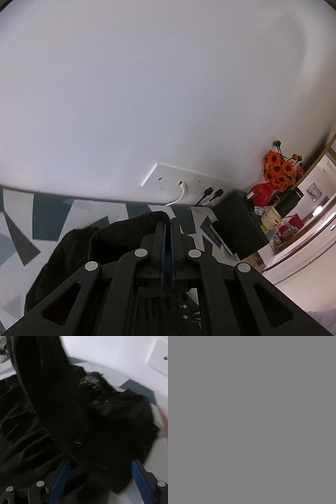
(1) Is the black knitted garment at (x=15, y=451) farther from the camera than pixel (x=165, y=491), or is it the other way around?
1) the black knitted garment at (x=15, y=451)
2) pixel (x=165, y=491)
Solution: 1)
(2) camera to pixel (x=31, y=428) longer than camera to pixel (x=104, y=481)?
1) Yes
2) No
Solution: 1)
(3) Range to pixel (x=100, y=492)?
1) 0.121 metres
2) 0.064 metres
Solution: 1)
